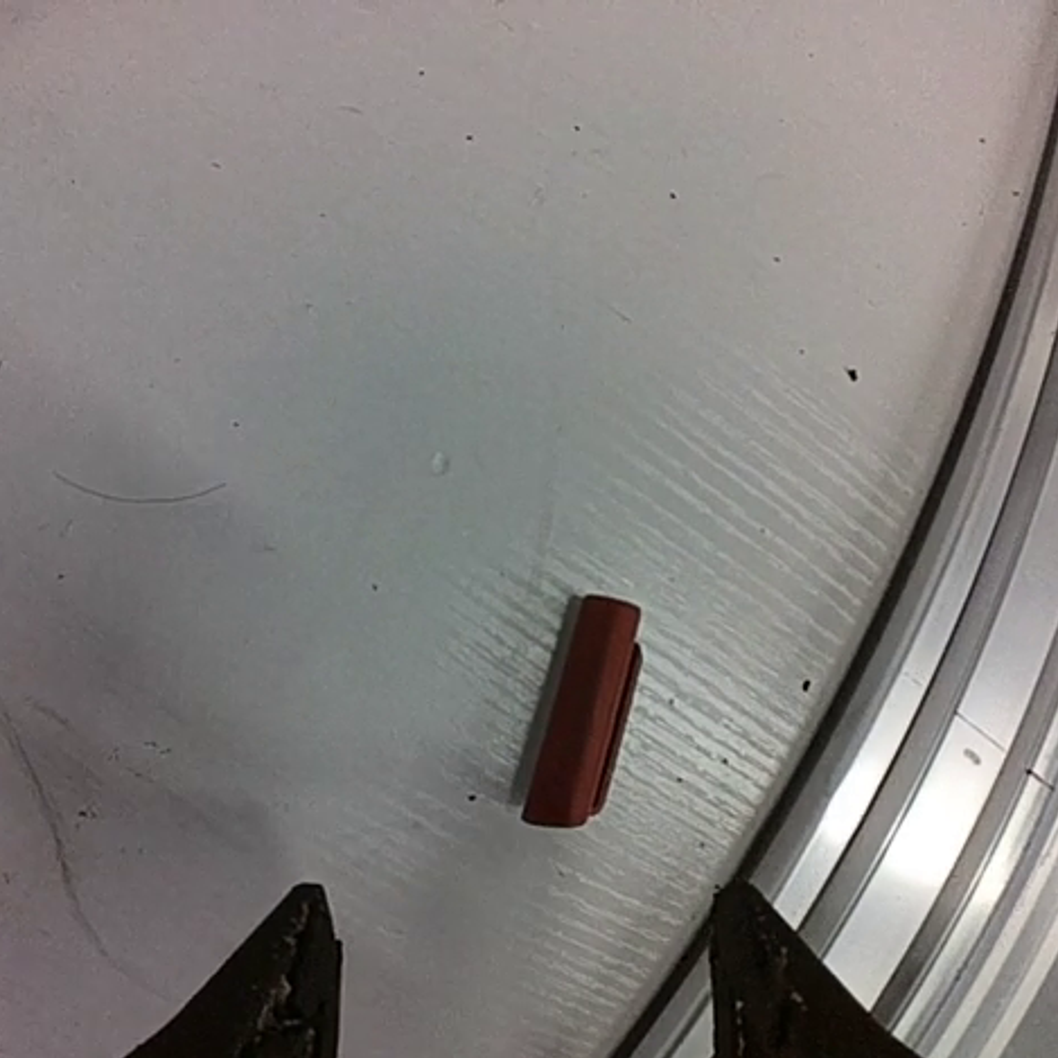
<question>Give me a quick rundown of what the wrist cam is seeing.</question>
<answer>A dark red pen-cap-like piece with a clip along its side lies on a pale, scuffed surface with dark specks and a few thin hair-like strands. Curved metallic rails run along the right side. Two dark gripper fingertips poke in at the bottom, with nothing held between them.</answer>
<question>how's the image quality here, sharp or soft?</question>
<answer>A bit soft and grainy</answer>
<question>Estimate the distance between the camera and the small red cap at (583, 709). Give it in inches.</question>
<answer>5 inches</answer>
